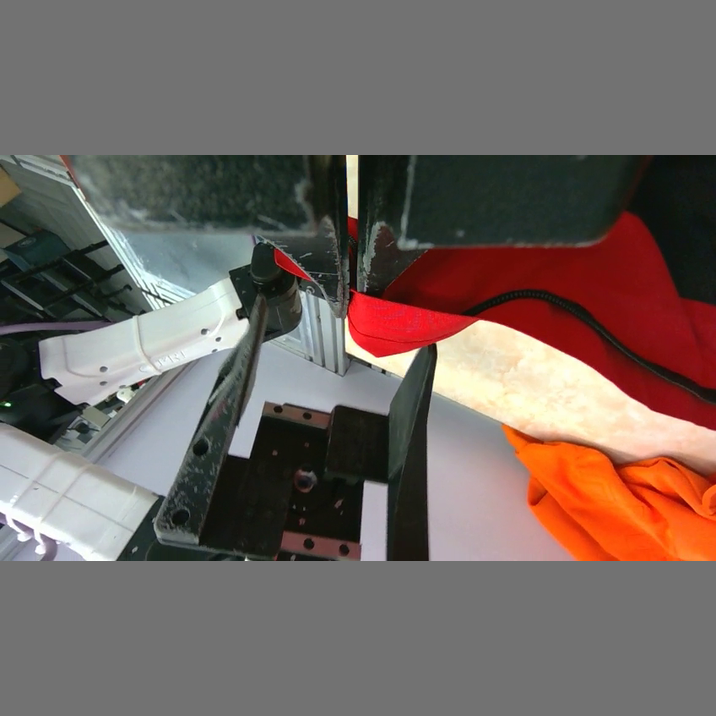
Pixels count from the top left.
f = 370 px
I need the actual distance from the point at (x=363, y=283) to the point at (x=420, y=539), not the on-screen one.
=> Estimated: 15.0 cm.
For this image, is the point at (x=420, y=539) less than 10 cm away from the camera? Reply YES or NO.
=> NO
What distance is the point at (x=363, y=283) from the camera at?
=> Roughly 10.6 cm from the viewpoint.
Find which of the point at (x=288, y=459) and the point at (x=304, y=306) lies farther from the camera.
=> That would be the point at (x=304, y=306).
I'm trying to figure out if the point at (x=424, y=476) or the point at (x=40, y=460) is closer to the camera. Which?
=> The point at (x=424, y=476) is closer to the camera.
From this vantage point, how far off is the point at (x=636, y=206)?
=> Looks like 24.6 cm.
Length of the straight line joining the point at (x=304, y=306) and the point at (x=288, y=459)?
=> approx 41.8 cm
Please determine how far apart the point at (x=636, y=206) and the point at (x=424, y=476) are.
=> They're about 23.3 cm apart.
